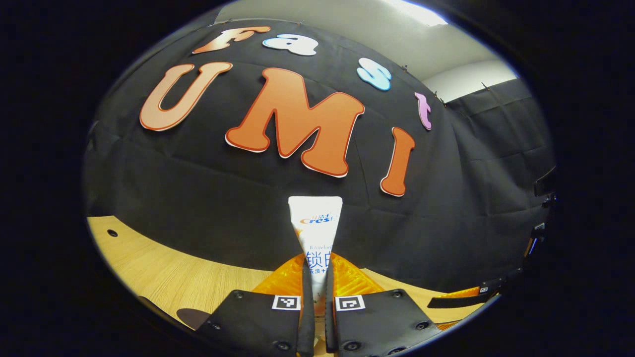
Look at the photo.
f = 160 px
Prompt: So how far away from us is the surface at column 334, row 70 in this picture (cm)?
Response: Around 46.9 cm.

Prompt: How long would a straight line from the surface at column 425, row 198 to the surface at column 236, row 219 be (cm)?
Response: Around 86.2 cm.

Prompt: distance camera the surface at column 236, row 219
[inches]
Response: Around 15.3 in.

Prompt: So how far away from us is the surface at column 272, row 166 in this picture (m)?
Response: Around 0.418 m.

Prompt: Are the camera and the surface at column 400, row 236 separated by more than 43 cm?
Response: Yes.

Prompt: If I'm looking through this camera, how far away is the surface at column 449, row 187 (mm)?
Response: Around 761 mm.

